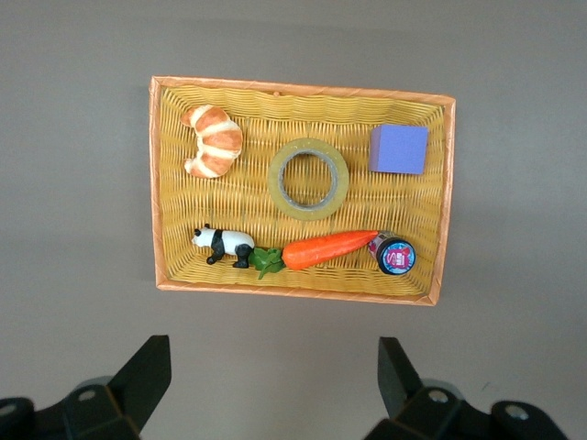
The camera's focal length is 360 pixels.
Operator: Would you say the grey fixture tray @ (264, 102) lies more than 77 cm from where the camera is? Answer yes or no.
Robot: The camera can't see the grey fixture tray from here.
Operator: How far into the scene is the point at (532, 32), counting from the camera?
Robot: 50.0 cm from the camera.
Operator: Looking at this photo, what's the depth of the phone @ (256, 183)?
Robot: I don't see the phone anywhere in the frame.
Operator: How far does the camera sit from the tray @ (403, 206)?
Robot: The tray @ (403, 206) sits about 53.1 cm away.
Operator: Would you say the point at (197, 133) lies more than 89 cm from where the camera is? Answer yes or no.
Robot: no
